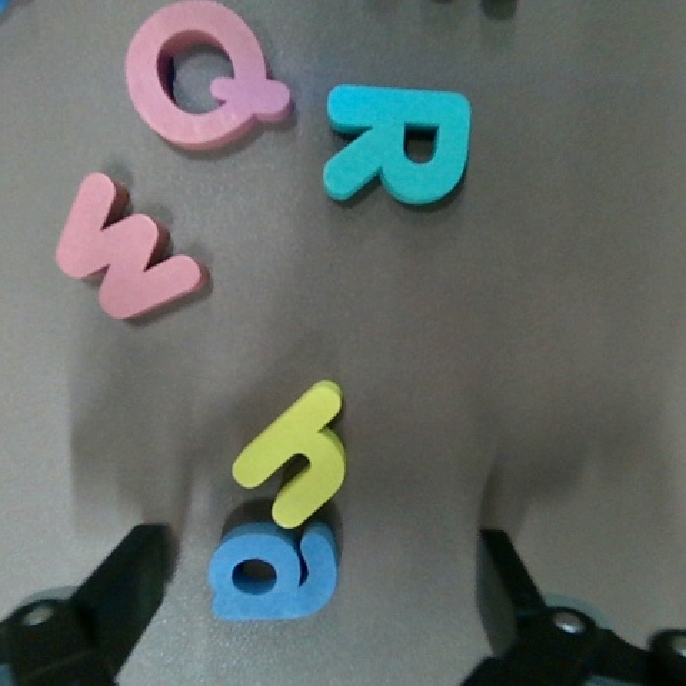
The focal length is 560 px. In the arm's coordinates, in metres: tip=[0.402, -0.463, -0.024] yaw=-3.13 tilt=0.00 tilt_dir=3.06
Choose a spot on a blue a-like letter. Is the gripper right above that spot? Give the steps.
Blue a-like letter: pixel (275, 569)
Where the gripper would land: (321, 558)
Error right in the picture ≈ -0.012 m
Error up in the picture ≈ 0.004 m
Picture right, in the arm's axes = (cos(yaw), sin(yaw)) = (cos(-3.13), sin(-3.13)) = (-1.000, -0.012)
Picture up, in the arm's axes = (-sin(yaw), cos(yaw)) = (0.012, -1.000)
Move = error right × picture right + error up × picture up = -0.012 × (-1.000, -0.012) + 0.004 × (0.012, -1.000) = (0.012, -0.004) m
Goal = tip + move = (0.402, -0.463) + (0.012, -0.004) = (0.414, -0.467) m
Distance to move = √(0.012² + (-0.004)²) = 0.013 m
Lined up (within 0.02 m)? 0.013 < 0.02, so yes
